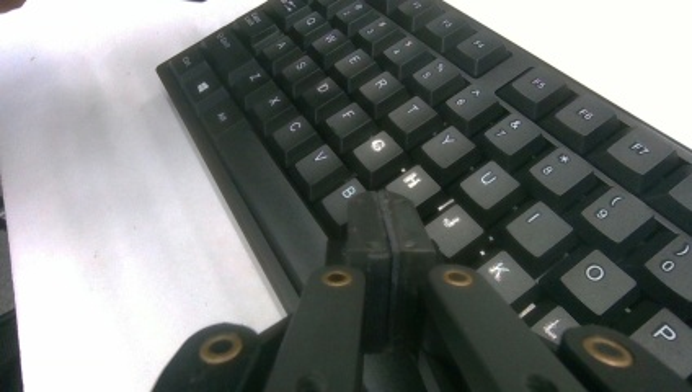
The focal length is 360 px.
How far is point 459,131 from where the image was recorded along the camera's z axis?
0.121m

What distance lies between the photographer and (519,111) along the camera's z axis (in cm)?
12.6

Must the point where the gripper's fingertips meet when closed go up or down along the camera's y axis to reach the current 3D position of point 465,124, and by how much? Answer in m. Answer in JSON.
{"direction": "up", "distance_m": 0.031}

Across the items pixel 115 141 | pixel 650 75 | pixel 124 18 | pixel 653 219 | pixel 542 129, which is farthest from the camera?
pixel 124 18

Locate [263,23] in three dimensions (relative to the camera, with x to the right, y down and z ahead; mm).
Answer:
(-40, -85, 175)

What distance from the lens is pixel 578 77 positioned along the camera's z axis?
0.501 feet

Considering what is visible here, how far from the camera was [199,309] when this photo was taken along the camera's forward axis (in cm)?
12.8

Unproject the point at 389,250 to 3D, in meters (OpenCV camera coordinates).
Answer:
(0.009, 0.011, 0.073)

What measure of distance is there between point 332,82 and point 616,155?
0.332 feet

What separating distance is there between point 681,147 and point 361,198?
0.100 meters

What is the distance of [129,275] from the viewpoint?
140 mm

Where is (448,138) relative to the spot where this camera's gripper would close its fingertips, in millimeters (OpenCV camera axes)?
(26, -26, 8)

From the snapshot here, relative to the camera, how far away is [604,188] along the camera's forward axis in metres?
0.104

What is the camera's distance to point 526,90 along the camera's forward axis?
0.407 feet

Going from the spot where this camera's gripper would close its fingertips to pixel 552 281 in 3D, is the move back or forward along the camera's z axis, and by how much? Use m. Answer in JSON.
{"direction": "back", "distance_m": 0.018}

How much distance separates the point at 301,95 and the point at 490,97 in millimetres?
73

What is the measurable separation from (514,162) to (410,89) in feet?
0.165

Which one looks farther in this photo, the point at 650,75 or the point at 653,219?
the point at 650,75

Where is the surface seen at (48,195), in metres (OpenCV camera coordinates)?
(-0.142, 0.000, 0.168)

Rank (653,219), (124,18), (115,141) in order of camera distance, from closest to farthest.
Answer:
(653,219)
(115,141)
(124,18)

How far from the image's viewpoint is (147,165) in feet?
0.547

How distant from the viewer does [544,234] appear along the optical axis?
99mm

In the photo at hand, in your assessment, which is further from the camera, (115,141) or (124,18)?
(124,18)

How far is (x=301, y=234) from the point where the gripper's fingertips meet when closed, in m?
0.024

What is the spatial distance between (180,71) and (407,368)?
0.539 ft

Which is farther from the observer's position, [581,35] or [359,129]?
[581,35]

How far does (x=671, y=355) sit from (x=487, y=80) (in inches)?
3.88
